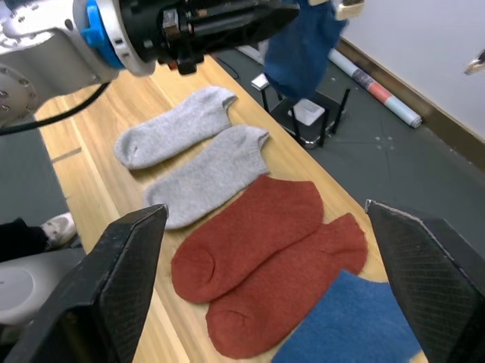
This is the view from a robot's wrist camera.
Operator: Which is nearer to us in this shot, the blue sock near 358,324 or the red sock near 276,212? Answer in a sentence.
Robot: Pretty sure it's the blue sock.
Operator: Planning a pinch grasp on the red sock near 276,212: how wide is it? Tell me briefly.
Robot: About 0.075 m.
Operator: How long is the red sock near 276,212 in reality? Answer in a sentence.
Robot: It's about 0.190 m long.
